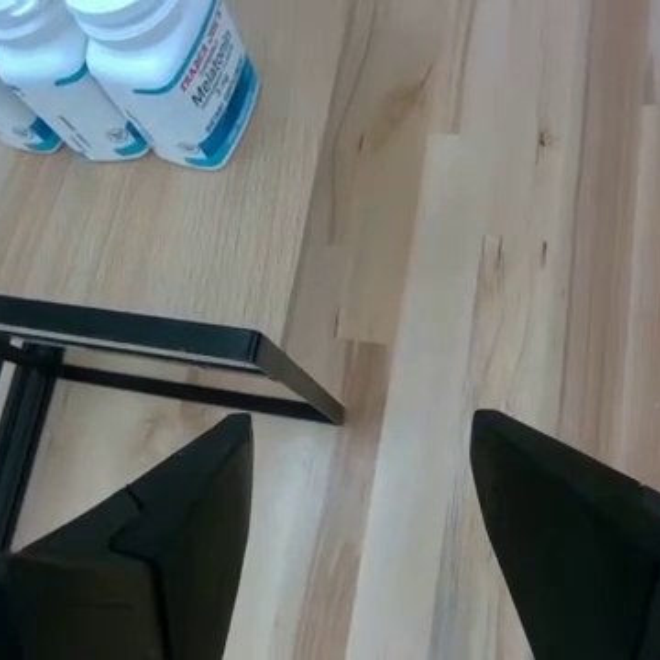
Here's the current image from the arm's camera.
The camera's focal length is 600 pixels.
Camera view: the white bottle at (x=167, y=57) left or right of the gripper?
left
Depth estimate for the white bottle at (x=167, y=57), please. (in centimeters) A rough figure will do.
approx. 20 cm
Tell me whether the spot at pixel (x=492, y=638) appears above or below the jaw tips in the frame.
below
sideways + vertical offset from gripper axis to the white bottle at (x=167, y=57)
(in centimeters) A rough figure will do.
left 6 cm, then up 8 cm
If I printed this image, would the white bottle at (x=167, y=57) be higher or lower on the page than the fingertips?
higher
